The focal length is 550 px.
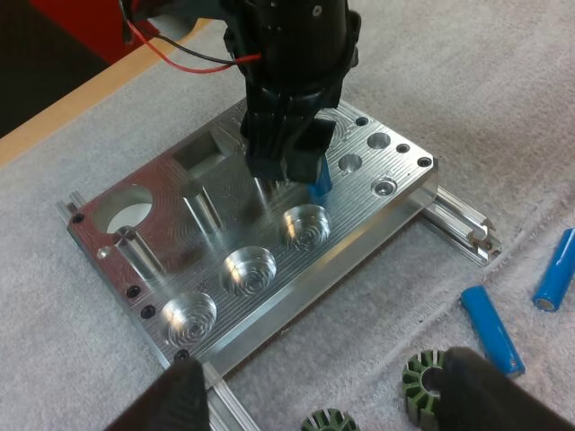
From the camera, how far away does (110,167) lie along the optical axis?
55.8 cm

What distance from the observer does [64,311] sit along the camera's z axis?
0.46 meters

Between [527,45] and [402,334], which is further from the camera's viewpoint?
[527,45]

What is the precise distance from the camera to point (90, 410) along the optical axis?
1.326 ft

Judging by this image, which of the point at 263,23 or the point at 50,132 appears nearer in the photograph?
the point at 263,23

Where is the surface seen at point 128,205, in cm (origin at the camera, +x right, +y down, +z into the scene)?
(-14.4, -1.7, 46.4)

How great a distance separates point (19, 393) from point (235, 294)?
197mm

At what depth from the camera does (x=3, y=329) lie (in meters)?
0.46

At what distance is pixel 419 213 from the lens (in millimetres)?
440

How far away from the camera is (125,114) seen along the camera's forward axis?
1.988 feet

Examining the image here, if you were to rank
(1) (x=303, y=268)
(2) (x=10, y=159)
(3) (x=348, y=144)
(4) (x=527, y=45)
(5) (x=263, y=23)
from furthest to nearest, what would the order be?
1. (2) (x=10, y=159)
2. (4) (x=527, y=45)
3. (3) (x=348, y=144)
4. (1) (x=303, y=268)
5. (5) (x=263, y=23)

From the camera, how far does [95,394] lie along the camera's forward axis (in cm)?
41.2

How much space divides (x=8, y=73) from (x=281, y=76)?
0.76 m

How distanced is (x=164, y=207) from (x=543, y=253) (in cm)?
29.1

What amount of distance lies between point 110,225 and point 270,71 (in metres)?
0.23

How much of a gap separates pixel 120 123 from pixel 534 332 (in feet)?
1.50

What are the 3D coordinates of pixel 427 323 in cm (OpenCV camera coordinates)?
(9.3, 7.1, 39.6)

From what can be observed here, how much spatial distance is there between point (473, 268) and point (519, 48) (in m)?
0.26

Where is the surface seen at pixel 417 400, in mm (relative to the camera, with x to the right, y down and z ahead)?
(70, 104, 327)

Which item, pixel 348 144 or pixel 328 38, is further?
pixel 348 144

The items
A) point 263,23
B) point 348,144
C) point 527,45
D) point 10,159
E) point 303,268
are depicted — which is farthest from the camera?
point 10,159

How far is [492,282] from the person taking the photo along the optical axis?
40.7cm

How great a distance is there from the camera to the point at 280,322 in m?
0.39
